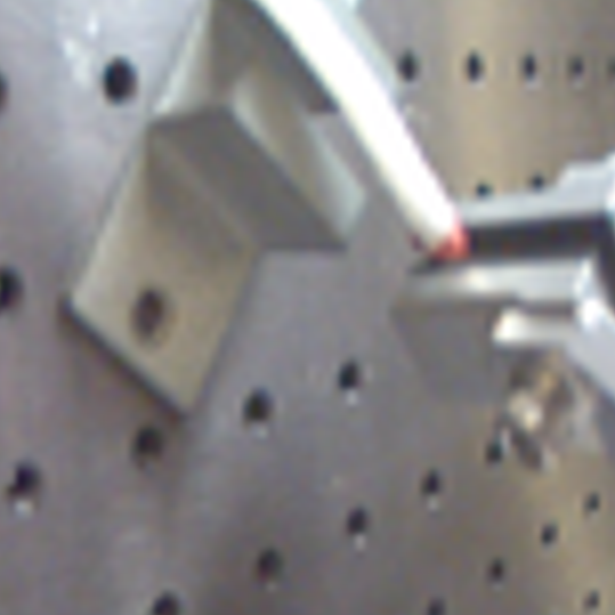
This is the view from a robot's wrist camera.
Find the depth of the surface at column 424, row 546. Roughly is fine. The surface at column 424, row 546 sits 20 centimetres from the camera.
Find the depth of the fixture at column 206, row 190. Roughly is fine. The fixture at column 206, row 190 sits 15 centimetres from the camera.
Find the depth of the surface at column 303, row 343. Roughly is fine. The surface at column 303, row 343 sits 18 centimetres from the camera.
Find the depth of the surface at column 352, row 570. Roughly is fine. The surface at column 352, row 570 sits 19 centimetres from the camera.
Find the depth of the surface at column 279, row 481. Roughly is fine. The surface at column 279, row 481 sits 17 centimetres from the camera.
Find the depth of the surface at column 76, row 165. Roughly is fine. The surface at column 76, row 165 sits 14 centimetres from the camera.
